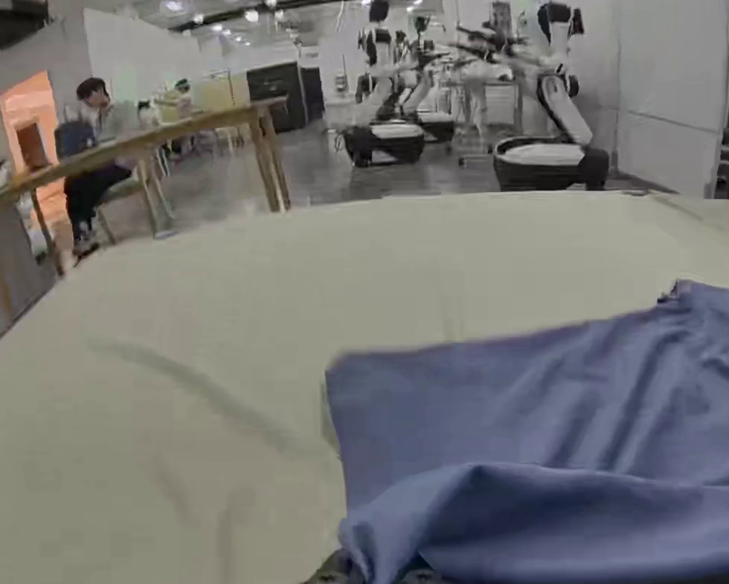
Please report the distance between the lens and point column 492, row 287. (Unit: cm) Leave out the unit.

59.5

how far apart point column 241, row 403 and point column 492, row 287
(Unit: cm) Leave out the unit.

37.9

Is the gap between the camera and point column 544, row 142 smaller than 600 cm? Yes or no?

yes

